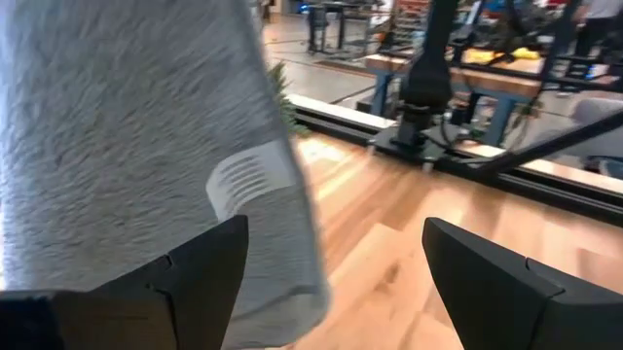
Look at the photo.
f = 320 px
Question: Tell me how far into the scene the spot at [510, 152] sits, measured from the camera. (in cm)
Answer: 48

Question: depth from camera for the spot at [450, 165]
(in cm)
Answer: 54

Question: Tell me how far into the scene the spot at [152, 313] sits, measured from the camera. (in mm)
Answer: 51

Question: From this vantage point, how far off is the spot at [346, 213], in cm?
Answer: 43

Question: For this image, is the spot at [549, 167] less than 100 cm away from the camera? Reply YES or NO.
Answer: YES

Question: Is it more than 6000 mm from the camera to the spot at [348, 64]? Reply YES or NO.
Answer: NO

